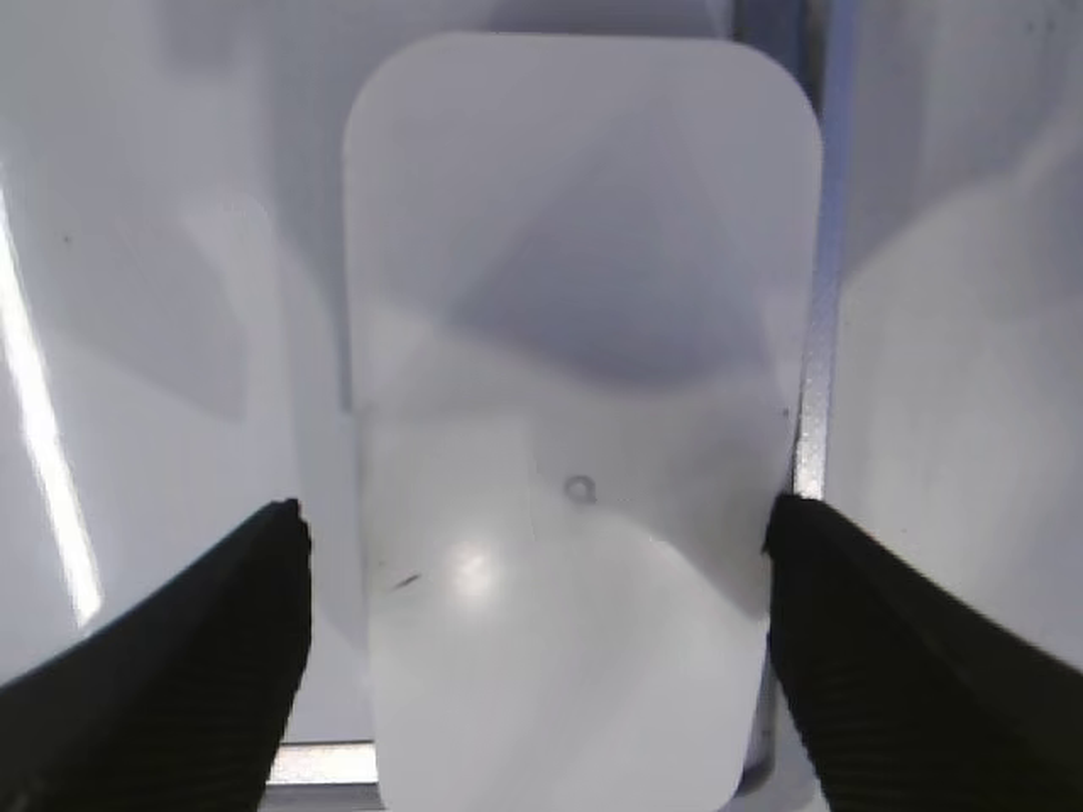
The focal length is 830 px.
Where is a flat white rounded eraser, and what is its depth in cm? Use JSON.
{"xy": [577, 425], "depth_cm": 11.8}
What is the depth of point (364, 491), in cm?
12.1
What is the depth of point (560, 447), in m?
0.12
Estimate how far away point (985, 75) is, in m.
0.14
